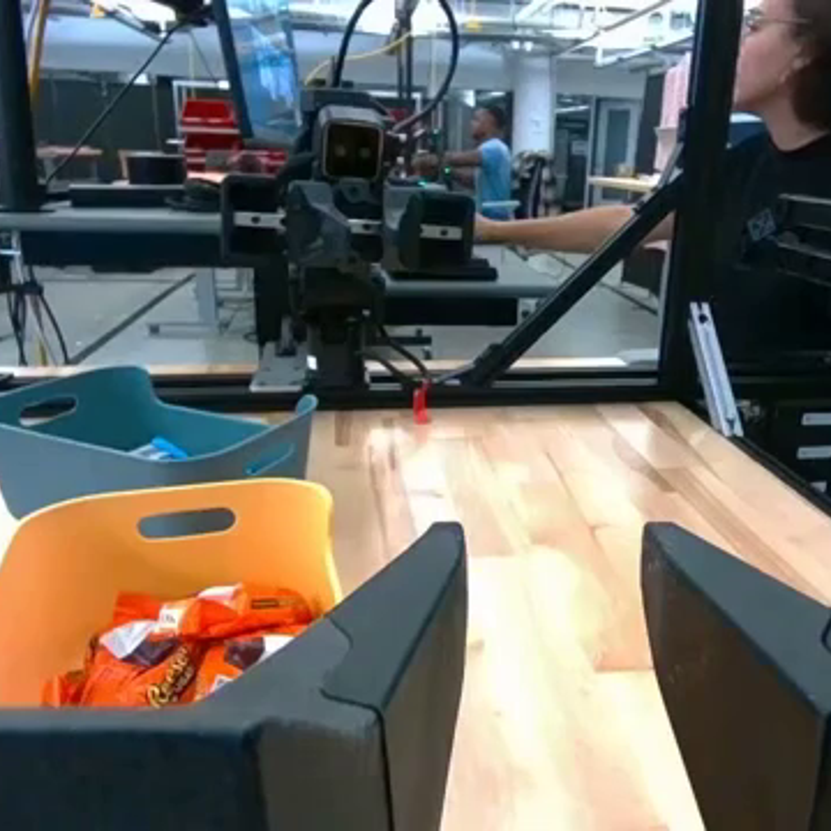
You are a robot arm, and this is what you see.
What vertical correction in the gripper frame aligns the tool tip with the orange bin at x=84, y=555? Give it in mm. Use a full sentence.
In gripper coordinates, the vertical correction needed to align with the orange bin at x=84, y=555 is 129 mm down.

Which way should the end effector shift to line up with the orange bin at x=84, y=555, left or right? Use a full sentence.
Measured against the claw, the orange bin at x=84, y=555 lies left.

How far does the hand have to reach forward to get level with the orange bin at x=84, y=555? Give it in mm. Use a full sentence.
The approach depth from the fingertips to the orange bin at x=84, y=555 is about 222 mm.

